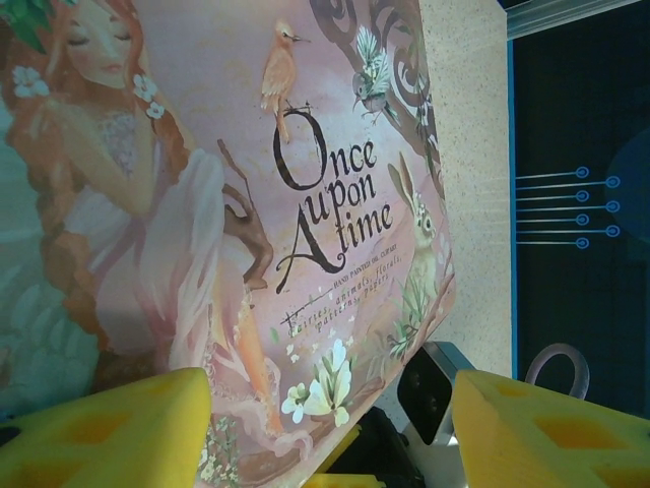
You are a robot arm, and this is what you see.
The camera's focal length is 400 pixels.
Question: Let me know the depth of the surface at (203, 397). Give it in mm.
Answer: 88 mm.

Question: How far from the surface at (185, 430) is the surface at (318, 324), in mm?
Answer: 66 mm.

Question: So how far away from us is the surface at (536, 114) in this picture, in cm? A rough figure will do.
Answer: 64 cm.

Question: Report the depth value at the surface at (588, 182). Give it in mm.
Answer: 604 mm.

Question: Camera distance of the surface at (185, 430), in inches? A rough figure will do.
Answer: 3 in.

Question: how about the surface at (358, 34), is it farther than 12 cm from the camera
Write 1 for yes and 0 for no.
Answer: 1

